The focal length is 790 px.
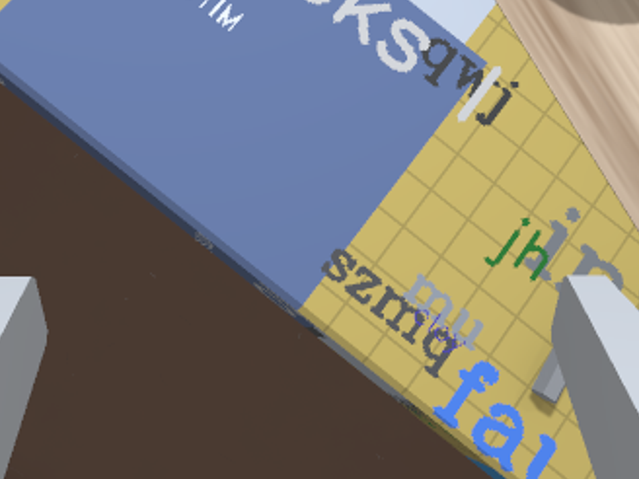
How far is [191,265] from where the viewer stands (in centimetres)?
86.0

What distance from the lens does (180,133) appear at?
8.76 inches

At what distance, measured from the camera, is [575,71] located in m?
0.244

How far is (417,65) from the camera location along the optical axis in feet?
0.776

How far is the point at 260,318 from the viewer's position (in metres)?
0.867
